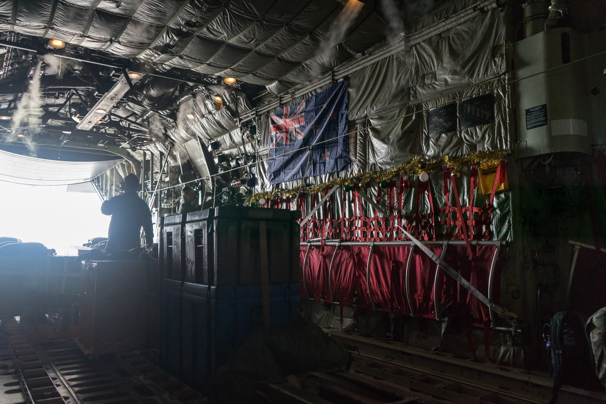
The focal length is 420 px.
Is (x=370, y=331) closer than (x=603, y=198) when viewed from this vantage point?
No

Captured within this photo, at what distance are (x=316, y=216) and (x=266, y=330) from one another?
4602 millimetres

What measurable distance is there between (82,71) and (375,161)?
7.45 meters

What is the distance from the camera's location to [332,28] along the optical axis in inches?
276

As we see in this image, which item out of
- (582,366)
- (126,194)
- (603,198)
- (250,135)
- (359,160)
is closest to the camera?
(582,366)

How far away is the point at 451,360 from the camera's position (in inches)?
205

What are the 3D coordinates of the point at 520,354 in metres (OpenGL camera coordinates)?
(2.65, -1.86, -5.08)

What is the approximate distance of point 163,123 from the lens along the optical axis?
13.4 meters

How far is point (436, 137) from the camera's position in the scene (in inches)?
249

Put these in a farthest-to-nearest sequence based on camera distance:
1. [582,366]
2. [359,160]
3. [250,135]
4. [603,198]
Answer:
[250,135], [359,160], [603,198], [582,366]

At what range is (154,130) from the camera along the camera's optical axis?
1406 cm

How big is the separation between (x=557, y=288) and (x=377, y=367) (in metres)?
2.47

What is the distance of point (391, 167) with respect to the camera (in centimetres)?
702

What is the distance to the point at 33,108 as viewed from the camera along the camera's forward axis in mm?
12219

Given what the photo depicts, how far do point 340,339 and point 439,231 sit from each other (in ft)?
7.72

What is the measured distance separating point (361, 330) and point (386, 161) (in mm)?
2947

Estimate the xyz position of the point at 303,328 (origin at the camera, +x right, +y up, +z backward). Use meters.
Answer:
(0.00, -1.24, -4.10)

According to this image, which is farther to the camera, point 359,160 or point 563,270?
point 359,160

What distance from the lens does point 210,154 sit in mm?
12586

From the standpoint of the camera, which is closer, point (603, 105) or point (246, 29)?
point (603, 105)

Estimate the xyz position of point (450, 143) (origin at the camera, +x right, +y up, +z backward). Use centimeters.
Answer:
(216, 86, -612)

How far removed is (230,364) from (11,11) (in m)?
6.00

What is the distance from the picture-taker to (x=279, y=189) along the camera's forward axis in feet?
31.9
